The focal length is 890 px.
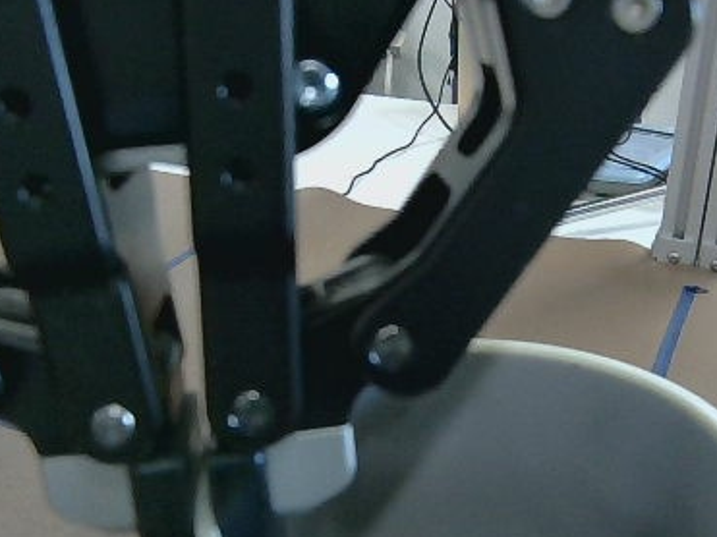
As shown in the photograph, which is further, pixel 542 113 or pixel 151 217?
pixel 151 217

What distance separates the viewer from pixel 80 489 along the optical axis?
13.0 cm

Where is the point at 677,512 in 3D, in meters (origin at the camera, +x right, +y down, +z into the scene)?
(0.056, 0.043, 0.153)

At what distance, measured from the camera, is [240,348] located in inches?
4.65

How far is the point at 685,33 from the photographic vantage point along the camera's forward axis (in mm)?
107

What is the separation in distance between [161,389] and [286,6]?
0.180 ft

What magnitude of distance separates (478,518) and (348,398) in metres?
0.063

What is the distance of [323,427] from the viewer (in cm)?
12.8

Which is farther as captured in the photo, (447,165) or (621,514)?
(621,514)

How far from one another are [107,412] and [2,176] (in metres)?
0.034

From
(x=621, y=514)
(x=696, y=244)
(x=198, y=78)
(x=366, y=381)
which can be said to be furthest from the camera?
(x=696, y=244)

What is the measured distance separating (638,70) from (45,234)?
0.074 m

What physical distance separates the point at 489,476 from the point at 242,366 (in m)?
0.073

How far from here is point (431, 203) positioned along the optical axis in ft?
0.424

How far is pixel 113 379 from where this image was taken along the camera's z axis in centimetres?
11.8

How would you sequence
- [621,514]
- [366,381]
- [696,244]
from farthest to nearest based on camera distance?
[696,244] > [621,514] > [366,381]

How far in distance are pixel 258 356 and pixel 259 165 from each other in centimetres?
2.7

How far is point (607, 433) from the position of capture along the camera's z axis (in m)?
0.159

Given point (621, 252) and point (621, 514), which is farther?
point (621, 252)

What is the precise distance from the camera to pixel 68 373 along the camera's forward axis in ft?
0.387

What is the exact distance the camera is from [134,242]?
122 mm

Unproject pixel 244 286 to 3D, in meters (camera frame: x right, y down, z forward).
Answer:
(-0.014, 0.002, 0.114)

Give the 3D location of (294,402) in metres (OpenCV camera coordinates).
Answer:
(-0.009, 0.018, 0.123)
